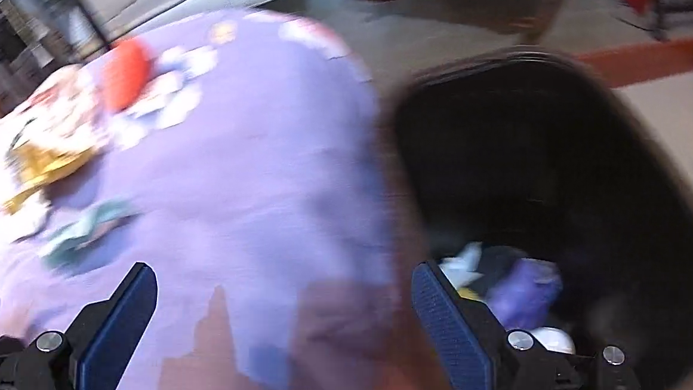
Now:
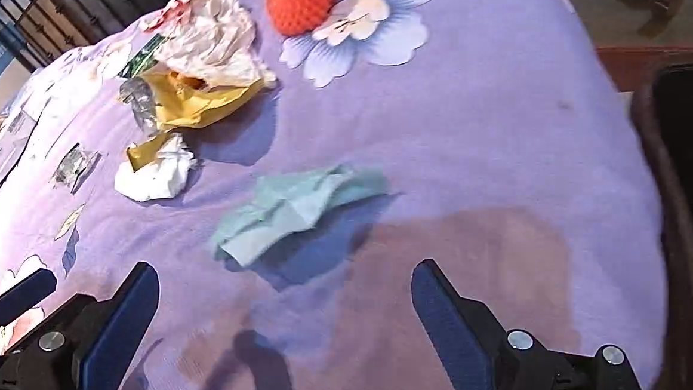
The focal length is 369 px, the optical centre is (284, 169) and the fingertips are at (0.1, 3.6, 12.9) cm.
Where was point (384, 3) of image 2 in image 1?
[179, 77]
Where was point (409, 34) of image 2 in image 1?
[188, 99]
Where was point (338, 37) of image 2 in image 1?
[145, 108]
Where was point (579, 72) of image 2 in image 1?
[287, 107]
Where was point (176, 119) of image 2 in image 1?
[34, 178]
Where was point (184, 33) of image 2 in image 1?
[48, 113]
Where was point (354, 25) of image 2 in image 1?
[158, 97]
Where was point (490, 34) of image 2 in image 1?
[238, 90]
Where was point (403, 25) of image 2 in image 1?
[186, 93]
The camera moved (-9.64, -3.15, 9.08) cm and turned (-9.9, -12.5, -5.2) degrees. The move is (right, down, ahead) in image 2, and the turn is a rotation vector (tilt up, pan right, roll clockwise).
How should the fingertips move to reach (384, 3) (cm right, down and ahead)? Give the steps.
Match in image 1: (179, 77)
Lens distortion: too large to triangulate
Estimated depth ≈ 26.1 cm
Right of the camera ≈ 7.8 cm
Down from the camera ≈ -13.1 cm
From the fingertips = (right, down, depth) − fingertips = (7.8, -13.1, 26.1) − (0.1, 3.6, 12.9) = (7.7, -16.7, 13.2) cm
If I closed now, would that point be between the fingertips? no
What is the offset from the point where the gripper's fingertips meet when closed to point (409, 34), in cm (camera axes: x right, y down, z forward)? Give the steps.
Match in image 1: (188, 99)
Lens distortion: too large to triangulate
Estimated depth ≈ 23.2 cm
Right of the camera ≈ 8.6 cm
Down from the camera ≈ -9.3 cm
From the fingertips = (right, down, depth) − fingertips = (8.6, -9.3, 23.2) − (0.1, 3.6, 12.9) = (8.5, -12.9, 10.3) cm
If I closed now, would that point be between the fingertips? no
